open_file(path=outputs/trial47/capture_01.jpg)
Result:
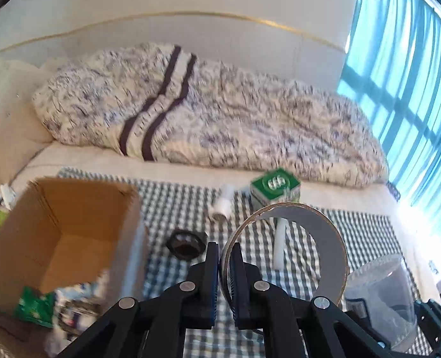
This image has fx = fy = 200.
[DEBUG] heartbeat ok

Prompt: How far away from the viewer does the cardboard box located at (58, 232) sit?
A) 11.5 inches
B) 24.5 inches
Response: A) 11.5 inches

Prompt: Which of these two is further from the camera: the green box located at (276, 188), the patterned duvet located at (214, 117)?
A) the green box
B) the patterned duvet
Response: B) the patterned duvet

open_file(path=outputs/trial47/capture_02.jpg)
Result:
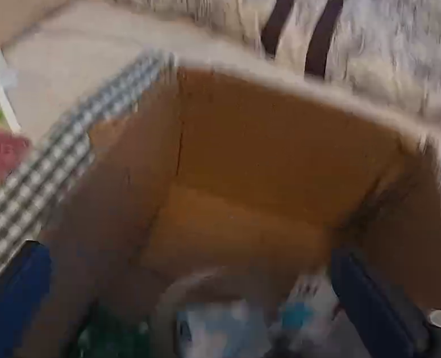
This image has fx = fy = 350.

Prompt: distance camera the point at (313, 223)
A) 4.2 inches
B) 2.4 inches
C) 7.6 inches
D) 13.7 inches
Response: D) 13.7 inches

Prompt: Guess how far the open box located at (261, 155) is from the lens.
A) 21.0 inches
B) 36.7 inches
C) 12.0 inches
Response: C) 12.0 inches

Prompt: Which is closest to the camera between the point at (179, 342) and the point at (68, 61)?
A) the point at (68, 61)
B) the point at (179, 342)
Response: B) the point at (179, 342)

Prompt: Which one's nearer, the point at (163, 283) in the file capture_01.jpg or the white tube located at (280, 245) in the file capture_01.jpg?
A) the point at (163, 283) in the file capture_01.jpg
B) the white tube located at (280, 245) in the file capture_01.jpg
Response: A) the point at (163, 283) in the file capture_01.jpg

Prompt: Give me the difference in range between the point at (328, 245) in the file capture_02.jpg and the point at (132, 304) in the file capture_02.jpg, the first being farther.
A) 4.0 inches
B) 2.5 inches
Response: B) 2.5 inches

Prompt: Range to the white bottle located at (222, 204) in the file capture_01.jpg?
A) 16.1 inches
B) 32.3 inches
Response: A) 16.1 inches

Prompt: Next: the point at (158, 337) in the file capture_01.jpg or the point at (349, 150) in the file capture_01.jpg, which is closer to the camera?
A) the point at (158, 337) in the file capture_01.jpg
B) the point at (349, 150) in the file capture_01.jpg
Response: A) the point at (158, 337) in the file capture_01.jpg

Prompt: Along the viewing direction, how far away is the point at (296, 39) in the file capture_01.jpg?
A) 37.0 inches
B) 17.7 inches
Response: A) 37.0 inches

